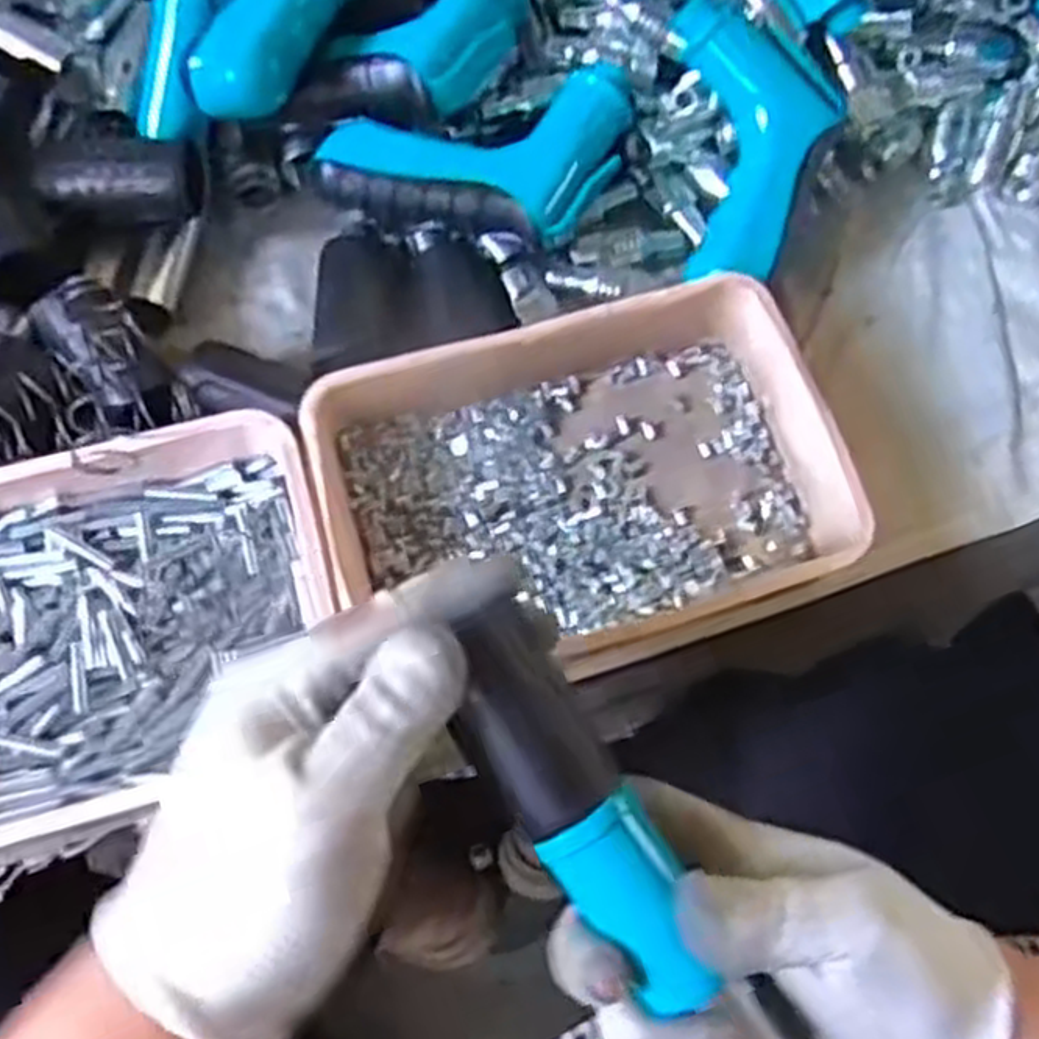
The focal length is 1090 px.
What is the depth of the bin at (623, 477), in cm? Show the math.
Endpoints: (330, 568), (843, 436)
Actual size ~ 21.4 cm
Size in the image = sqrt((843 - 330)**2 + (568 - 436)**2) = 530 px
Depth = focal length * actual size / size in the image = 1090 * 21.4 / 530 = 44.0 cm
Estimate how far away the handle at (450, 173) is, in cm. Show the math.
Endpoints: (317, 187), (635, 115)
Actual size ~ 14.3 cm
Size in the image = sqrt((635 - 317)**2 + (187 - 115)**2) = 326 px
Depth = focal length * actual size / size in the image = 1090 * 14.3 / 326 = 47.8 cm
